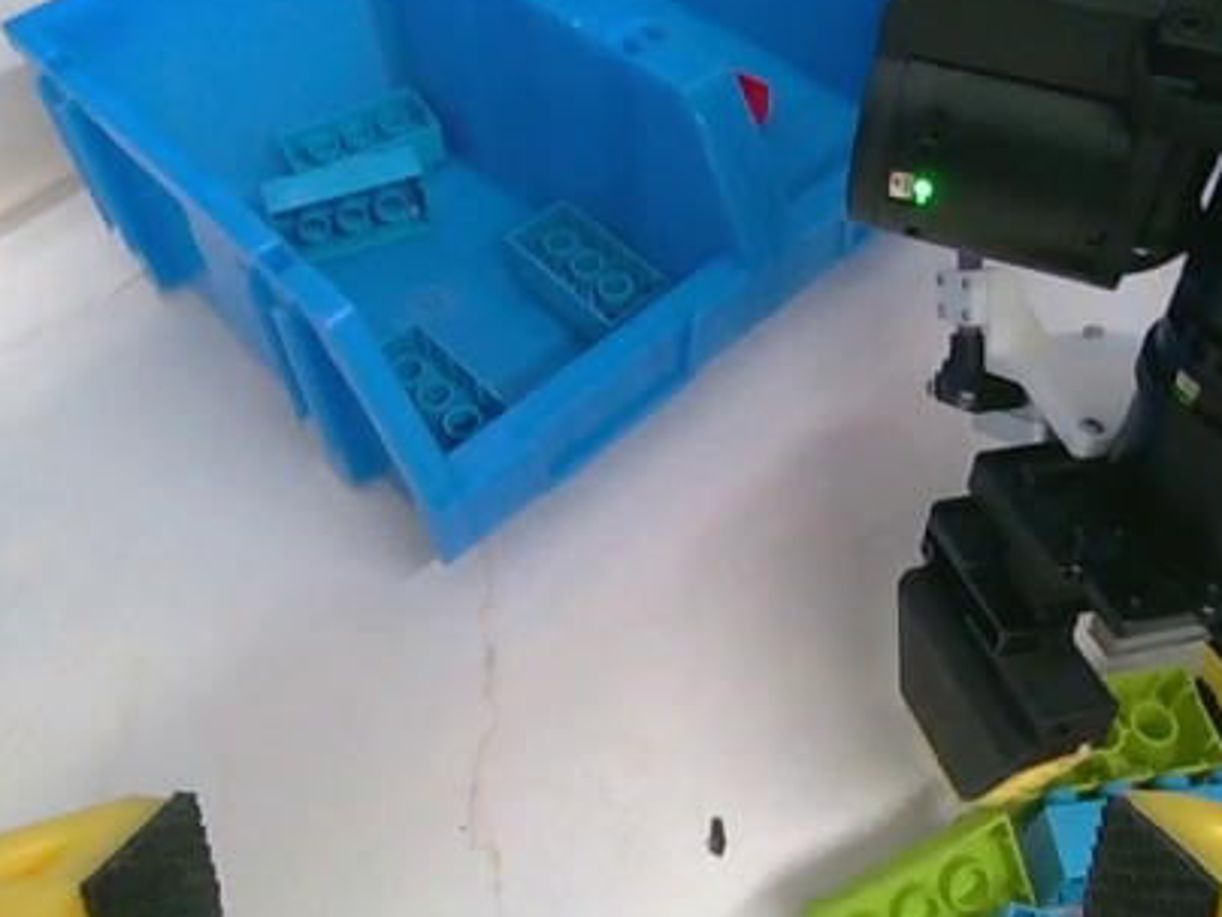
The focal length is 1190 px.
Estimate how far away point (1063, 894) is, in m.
0.311
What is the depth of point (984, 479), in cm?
28.9
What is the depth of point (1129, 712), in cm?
34.2
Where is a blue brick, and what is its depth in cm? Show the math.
Location: (585, 276)
Opposite edges: (551, 307), (610, 234)
Apparent size = √((610 - 551)² + (307 - 234)²) = 94 px
Real size ≈ 3.7 cm
Distance = focal length · real size / apparent size = 1190 · 3.7 / 94 = 46.8 cm
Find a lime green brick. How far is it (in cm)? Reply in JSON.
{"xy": [908, 915], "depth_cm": 31.5}
